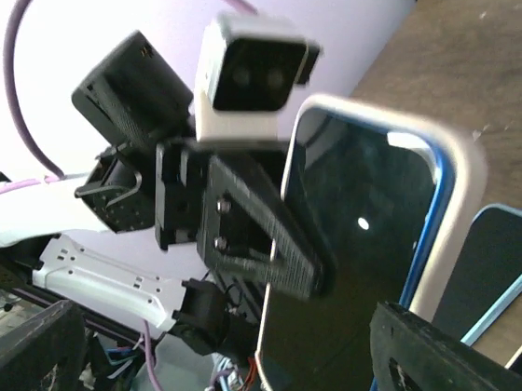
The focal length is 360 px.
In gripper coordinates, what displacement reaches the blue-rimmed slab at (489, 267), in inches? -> Right 9.6 in, down 5.2 in, forward 8.0 in
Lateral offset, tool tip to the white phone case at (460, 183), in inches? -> Right 2.3 in
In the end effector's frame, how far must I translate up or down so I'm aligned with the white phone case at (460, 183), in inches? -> Up 1.4 in
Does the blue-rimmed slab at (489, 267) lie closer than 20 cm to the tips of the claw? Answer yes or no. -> No
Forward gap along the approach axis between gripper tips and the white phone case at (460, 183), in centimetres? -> ~1.3 cm
